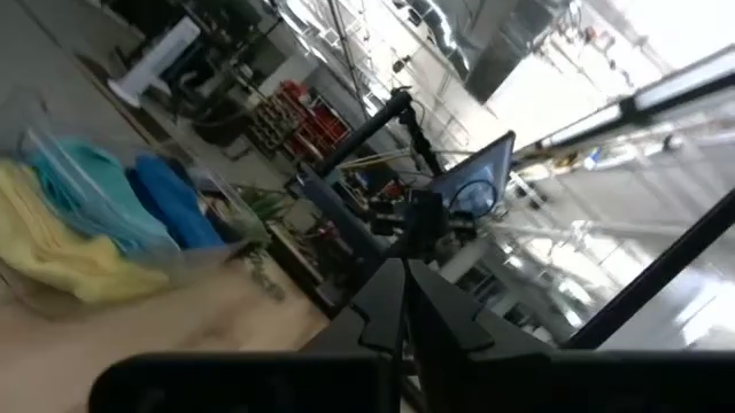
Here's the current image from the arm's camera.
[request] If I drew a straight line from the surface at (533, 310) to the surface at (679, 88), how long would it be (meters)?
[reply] 2.34 metres
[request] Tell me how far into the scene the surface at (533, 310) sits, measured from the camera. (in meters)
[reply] 3.77 metres
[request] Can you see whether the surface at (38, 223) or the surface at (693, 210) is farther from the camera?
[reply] The surface at (693, 210)
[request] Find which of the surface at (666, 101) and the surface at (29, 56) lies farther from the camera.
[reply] The surface at (666, 101)
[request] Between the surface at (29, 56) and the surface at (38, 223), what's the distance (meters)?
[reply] 2.46 metres
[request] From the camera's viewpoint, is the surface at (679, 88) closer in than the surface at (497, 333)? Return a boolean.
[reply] False
